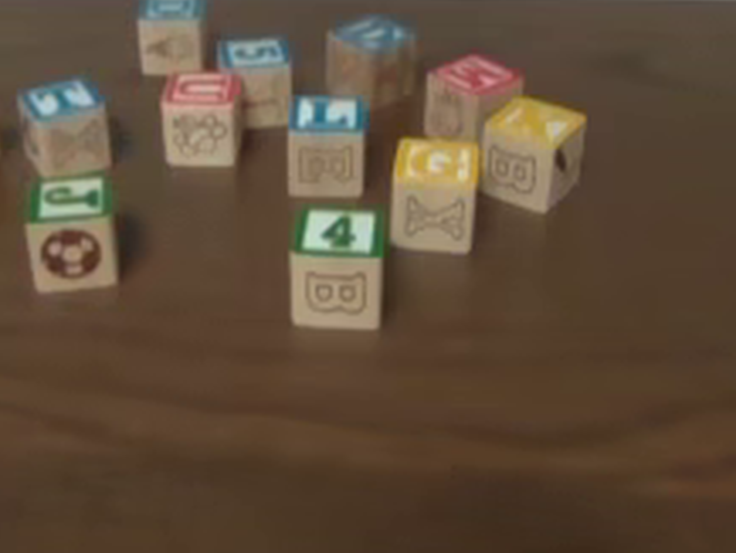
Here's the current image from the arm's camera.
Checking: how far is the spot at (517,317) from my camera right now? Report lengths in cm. 39.1 cm.
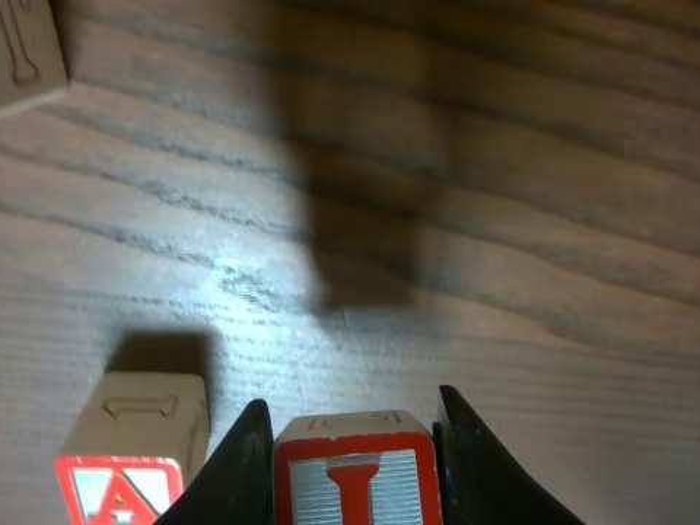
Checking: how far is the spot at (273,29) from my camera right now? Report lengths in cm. 9.8 cm.
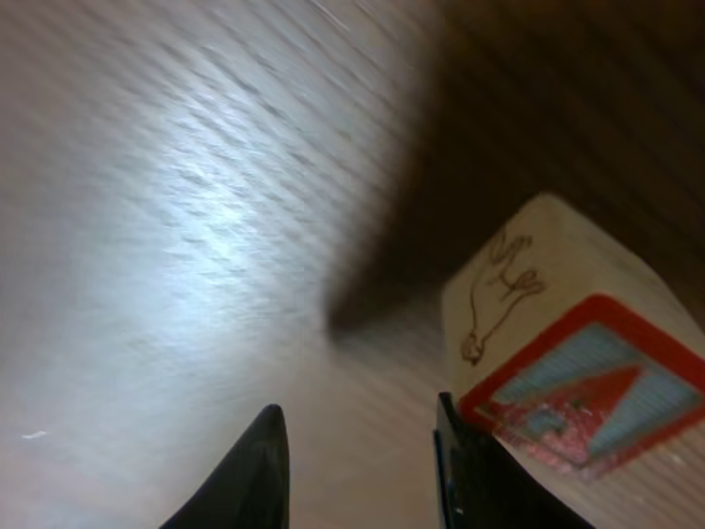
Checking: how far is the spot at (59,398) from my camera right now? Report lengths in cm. 13.5 cm.
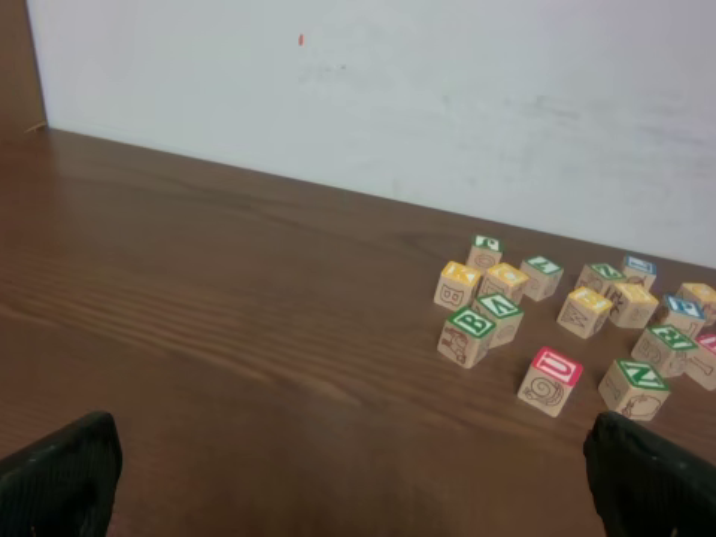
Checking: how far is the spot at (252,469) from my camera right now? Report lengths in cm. 26.9 cm.
